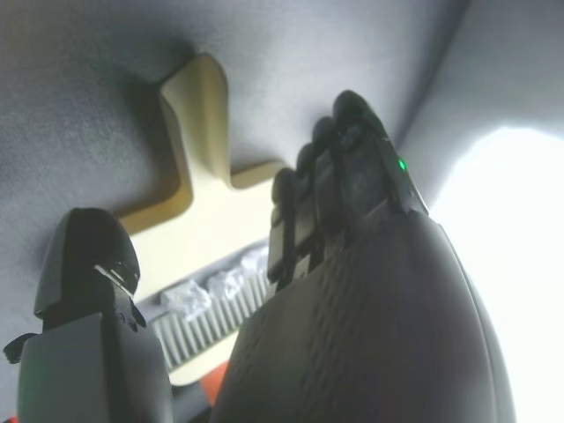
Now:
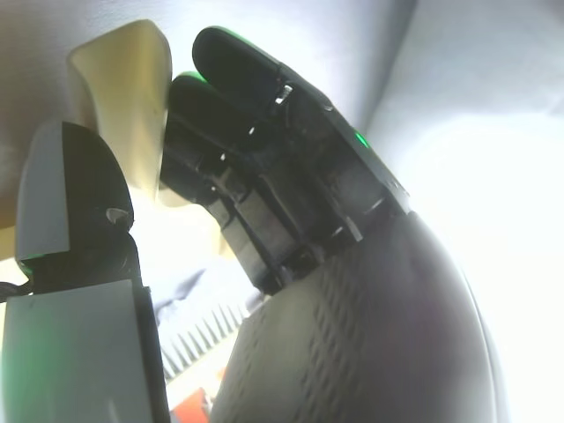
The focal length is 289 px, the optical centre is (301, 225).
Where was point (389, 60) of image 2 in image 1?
[436, 61]
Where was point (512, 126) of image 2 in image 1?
[552, 126]
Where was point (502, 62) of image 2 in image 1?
[546, 66]
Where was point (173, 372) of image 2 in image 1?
[212, 339]
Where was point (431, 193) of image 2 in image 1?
[466, 190]
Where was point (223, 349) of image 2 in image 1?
hidden
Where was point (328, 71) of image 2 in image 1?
[382, 67]
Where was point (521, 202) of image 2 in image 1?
[556, 200]
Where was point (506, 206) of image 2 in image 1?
[541, 204]
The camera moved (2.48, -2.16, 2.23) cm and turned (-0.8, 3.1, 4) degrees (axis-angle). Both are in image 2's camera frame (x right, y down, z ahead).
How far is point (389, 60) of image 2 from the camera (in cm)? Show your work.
Same point in image 1: (436, 61)
Lens distortion: small
With the camera's turn undone = (436, 61) rotated by (0.8, -3.1, -4) degrees = (407, 51)
Shift in x = 407 - 389 = 18 px
Pixels from centre = 407 - 301 = 106 px
Depth = (focal length * move right - pixels from centre * move ahead) / shift = (289 * 2.48 - 106 * 2.23) / 18 = (716.72 - 236.38) / 18 = 480.34 / 18 = 26.7 cm
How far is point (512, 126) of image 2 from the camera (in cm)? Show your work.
Same point in image 1: (552, 126)
Lens distortion: small
With the camera's turn undone = (552, 126) rotated by (0.8, -3.1, -4) degrees = (520, 110)
Shift in y = 110 - 126 = -16 px
Pixels from centre = 110 - 225 = -115 px
Depth = (focal length * move down - pixels from centre * move ahead) / shift = (289 * (-2.16) - (-115) * 2.23) / (-16) = (-624.24 - (-256.45)) / (-16) = -367.79 / (-16) = 23.0 cm
